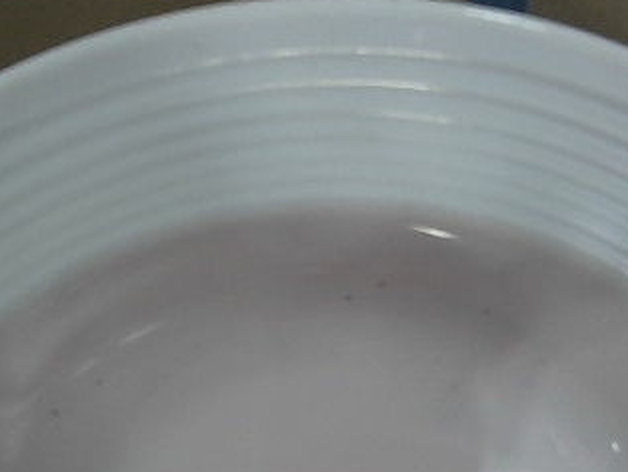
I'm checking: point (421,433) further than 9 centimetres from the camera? Yes
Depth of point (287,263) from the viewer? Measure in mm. About 143 millimetres
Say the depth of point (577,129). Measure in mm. About 130 millimetres
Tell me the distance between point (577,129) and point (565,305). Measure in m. About 0.03 metres
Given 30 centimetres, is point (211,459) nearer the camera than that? Yes
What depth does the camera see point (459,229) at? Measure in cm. About 14 centimetres
